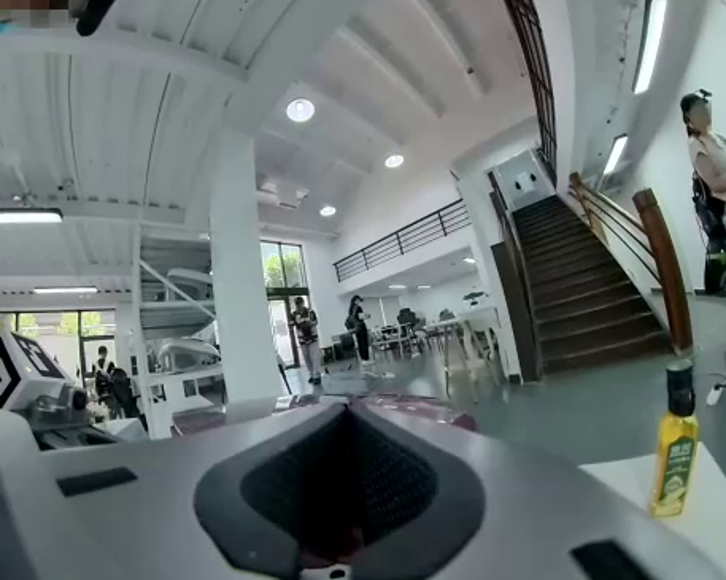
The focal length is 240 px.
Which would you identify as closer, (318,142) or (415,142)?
(318,142)

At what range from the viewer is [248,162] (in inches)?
57.36

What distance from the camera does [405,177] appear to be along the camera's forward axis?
7.13 metres

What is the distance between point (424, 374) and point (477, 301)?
2.66 metres

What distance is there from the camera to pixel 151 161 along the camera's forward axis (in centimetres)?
158.6

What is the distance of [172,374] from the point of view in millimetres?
1199

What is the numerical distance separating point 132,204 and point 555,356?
15.421 feet

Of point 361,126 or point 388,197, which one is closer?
point 361,126

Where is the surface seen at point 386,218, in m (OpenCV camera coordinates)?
(0.777, -2.304, 7.547)

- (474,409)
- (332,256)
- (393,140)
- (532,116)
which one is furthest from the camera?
(332,256)

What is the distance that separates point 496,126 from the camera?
5218 mm

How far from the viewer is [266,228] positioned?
7341 mm

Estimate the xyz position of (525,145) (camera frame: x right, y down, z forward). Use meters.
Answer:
(4.658, -4.091, 5.540)

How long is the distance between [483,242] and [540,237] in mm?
2444

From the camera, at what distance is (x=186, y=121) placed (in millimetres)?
1389

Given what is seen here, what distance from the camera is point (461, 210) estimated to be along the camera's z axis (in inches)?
240.35

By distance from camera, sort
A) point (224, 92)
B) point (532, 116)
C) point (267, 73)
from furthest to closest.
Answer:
point (532, 116) → point (224, 92) → point (267, 73)

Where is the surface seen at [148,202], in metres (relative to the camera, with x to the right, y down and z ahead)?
(-2.424, -0.996, 2.061)

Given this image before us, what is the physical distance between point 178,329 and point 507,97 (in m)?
8.41

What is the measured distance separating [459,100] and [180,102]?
7.38 m

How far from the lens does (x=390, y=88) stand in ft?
16.25

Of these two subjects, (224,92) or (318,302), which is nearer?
(224,92)

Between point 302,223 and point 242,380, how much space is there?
738.8 cm
